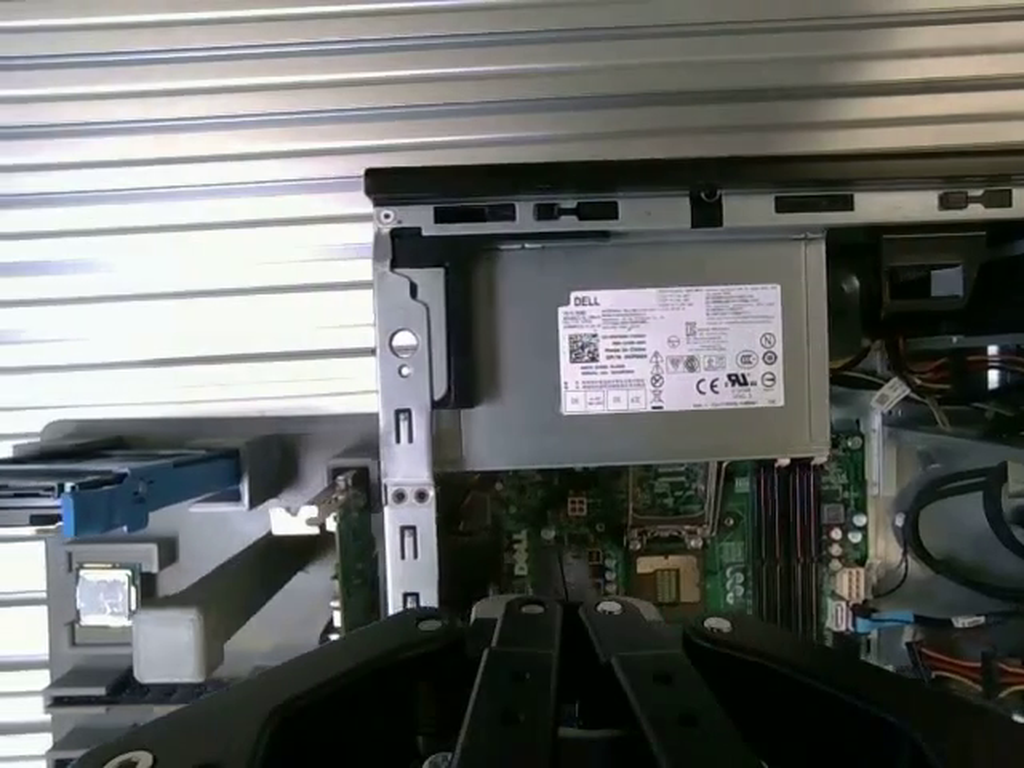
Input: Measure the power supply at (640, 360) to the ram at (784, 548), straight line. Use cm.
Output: 20.7
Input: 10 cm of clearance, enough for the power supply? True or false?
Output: True
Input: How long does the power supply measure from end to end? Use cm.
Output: 12.5
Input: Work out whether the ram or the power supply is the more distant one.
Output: ram
